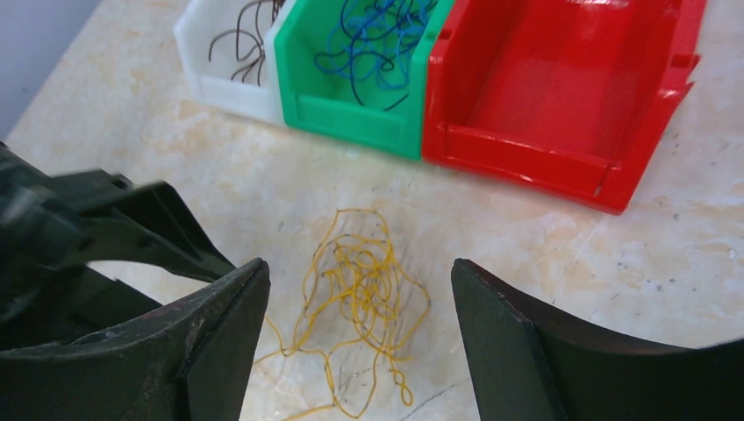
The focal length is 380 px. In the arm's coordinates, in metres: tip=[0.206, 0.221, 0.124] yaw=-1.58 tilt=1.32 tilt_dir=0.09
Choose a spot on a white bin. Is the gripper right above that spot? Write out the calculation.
White bin: at (249, 100)
Where the gripper would land: (428, 313)
Offset right in the image ≈ -0.130 m
Offset up in the image ≈ 0.175 m
Image right, in the arm's axes = (cos(yaw), sin(yaw)) = (cos(-1.58), sin(-1.58)) = (-0.009, -1.000)
Image up, in the arm's axes = (-sin(yaw), cos(yaw)) = (1.000, -0.009)
Move = offset right × image right + offset up × image up = -0.130 × (-0.009, -1.000) + 0.175 × (1.000, -0.009) = (0.176, 0.128) m
New position = tip + move = (0.206, 0.221) + (0.176, 0.128) = (0.382, 0.349) m
Length of the move = √(0.176² + 0.128²) = 0.218 m
Lined up (within 0.02 m)? 0.218 ≥ 0.02, so no
